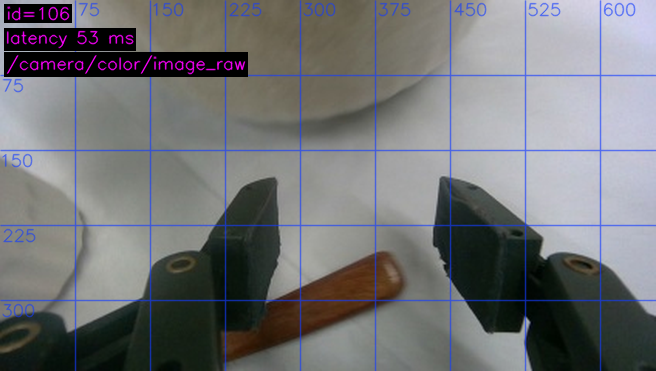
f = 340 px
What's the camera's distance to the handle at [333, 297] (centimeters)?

11.3 cm

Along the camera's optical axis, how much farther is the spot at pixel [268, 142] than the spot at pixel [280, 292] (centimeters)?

2.9 cm

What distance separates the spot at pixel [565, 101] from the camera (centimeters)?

14.2 cm

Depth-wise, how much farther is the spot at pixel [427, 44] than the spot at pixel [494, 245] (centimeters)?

4.1 cm

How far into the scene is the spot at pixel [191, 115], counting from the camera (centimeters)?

16.2 cm

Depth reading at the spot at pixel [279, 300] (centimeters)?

11.5 cm

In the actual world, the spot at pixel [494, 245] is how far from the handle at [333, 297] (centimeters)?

5.9 cm

